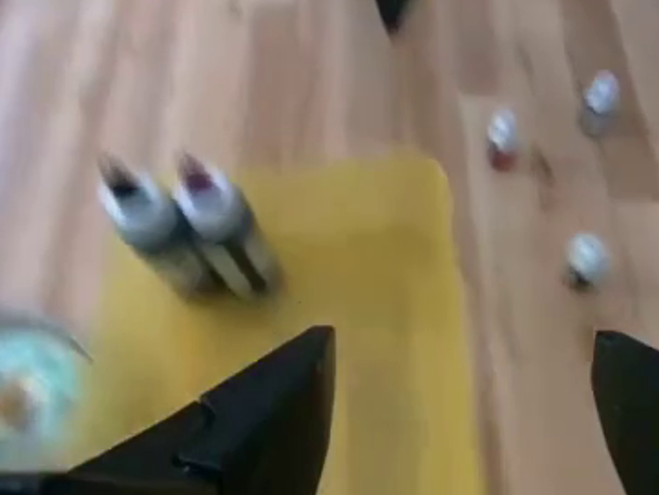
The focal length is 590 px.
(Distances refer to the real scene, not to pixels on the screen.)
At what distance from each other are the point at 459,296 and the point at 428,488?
0.114 m

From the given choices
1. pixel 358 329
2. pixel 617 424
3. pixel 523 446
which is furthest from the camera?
pixel 358 329

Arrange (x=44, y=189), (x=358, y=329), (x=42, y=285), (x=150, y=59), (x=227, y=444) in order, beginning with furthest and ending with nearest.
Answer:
(x=150, y=59) → (x=44, y=189) → (x=42, y=285) → (x=358, y=329) → (x=227, y=444)

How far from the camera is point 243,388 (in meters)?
0.080

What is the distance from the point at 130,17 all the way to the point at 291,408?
525 millimetres

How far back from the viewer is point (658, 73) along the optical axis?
419mm

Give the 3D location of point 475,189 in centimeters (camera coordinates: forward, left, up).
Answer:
(39.5, -10.0, 4.0)

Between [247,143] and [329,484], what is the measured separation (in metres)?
0.246

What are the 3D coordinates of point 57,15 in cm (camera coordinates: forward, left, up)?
(54.4, 22.7, 19.7)

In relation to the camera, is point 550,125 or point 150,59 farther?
point 150,59

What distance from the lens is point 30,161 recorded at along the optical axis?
465 mm

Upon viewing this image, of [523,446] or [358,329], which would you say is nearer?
[523,446]

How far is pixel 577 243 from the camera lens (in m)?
0.320

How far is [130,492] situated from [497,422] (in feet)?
1.000

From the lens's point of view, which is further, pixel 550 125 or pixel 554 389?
pixel 550 125

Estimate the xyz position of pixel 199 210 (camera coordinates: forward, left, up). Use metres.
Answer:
(0.302, 0.061, 0.018)

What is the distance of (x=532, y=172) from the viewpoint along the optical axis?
39.4 centimetres

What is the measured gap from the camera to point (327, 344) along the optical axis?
10.0cm

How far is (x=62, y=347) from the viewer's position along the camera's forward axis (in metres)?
0.355

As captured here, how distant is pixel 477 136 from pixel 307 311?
0.175 meters

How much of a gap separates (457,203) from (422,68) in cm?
12.8

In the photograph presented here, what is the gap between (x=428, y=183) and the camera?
0.404m

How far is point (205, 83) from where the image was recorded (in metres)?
0.480
